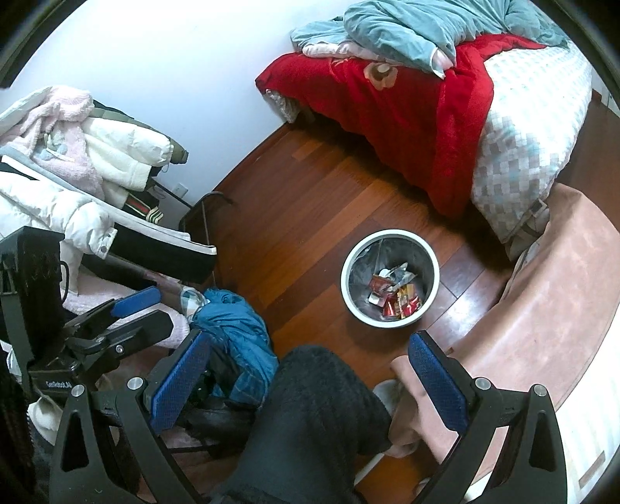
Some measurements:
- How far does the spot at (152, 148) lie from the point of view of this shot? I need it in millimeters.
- 699 millimeters
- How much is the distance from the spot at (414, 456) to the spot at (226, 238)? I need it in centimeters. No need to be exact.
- 142 centimeters
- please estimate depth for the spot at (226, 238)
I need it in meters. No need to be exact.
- 1.37 meters
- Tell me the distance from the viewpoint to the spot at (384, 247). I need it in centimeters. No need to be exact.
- 64 centimeters
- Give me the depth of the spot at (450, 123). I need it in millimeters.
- 441 millimeters
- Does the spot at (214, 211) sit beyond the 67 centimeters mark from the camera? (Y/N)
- Y
